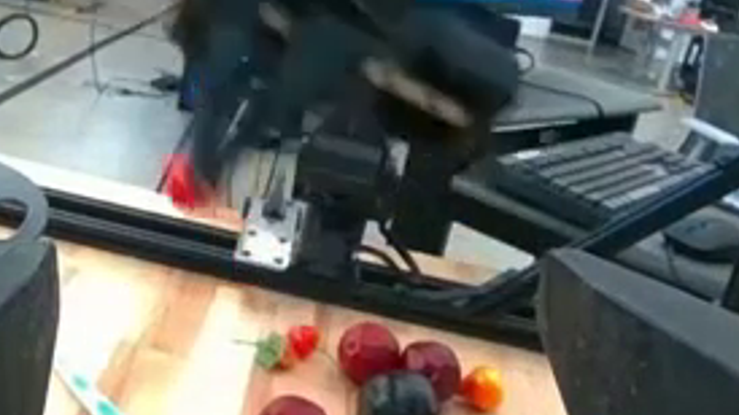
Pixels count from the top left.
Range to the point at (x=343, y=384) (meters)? Around 0.664 meters.
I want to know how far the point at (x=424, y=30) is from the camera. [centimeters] It's roughly 32.7 centimeters from the lens.
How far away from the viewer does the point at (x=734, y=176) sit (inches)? It's 31.0 inches away.
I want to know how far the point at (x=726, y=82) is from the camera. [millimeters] It's roughly 3710 millimeters from the lens.
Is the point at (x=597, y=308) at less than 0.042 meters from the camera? no
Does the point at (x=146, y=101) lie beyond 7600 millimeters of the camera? no
